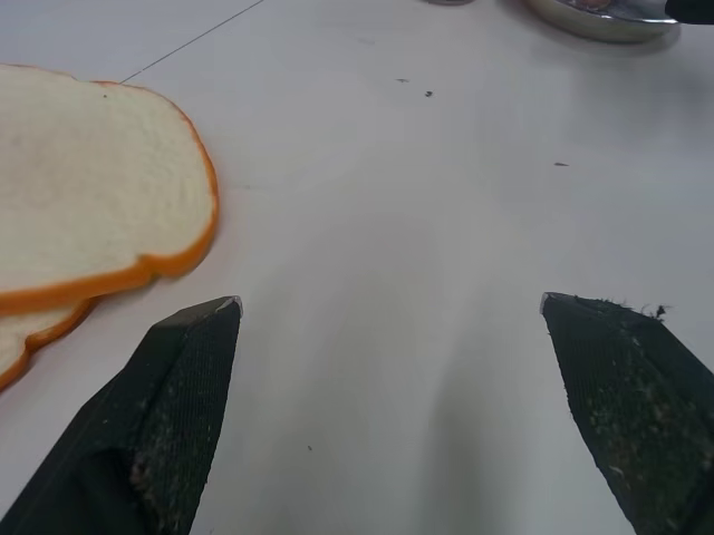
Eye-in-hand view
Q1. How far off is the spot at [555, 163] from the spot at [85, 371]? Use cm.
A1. They're about 22.1 cm apart.

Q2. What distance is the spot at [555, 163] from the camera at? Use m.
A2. The spot at [555, 163] sits about 0.219 m away.

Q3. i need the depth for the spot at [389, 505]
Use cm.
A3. 12.5 cm.

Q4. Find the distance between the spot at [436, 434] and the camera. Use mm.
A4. Close to 139 mm.

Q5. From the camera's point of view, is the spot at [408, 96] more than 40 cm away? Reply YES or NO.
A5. NO

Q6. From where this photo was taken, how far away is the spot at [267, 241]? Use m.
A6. 0.178 m or so.

